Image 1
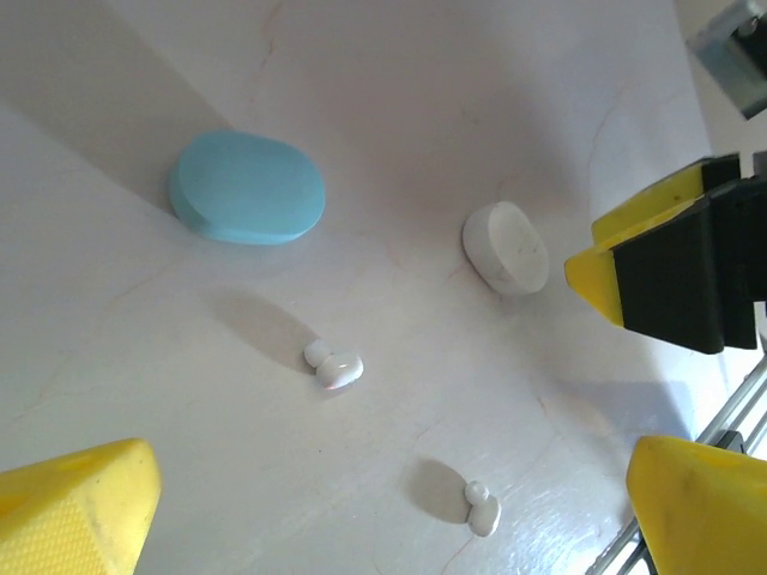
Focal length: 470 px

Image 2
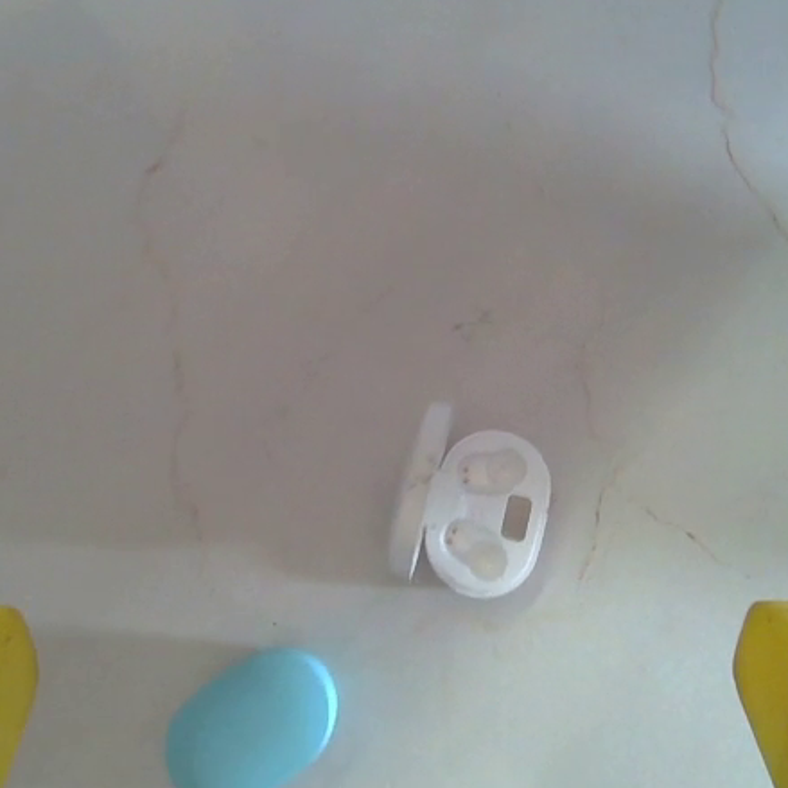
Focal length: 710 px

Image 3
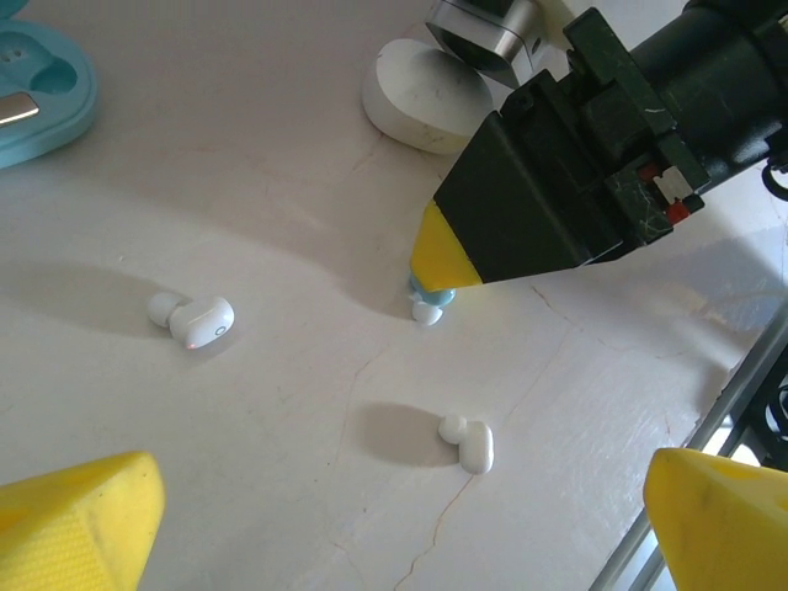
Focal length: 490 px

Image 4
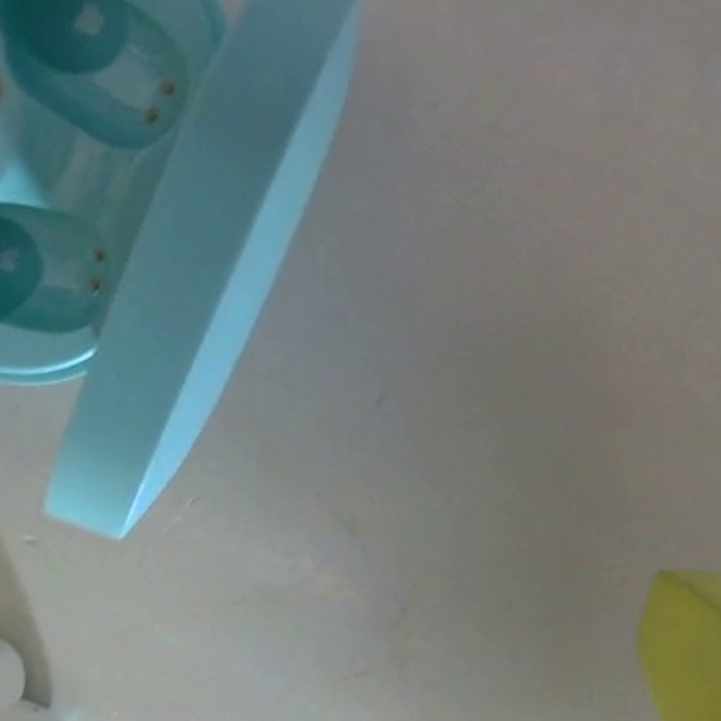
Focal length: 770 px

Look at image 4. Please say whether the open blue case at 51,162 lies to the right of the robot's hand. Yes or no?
No

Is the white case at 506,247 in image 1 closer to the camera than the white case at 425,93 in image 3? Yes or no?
No

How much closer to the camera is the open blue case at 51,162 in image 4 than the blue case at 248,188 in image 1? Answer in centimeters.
9.3 cm

